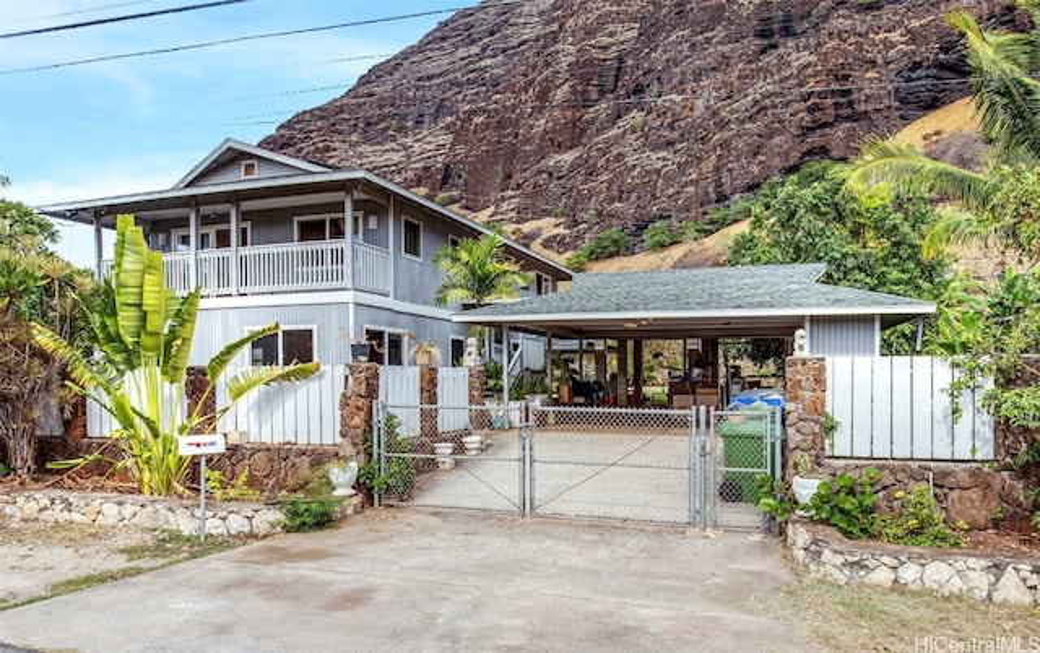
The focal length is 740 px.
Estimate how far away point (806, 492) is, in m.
7.41
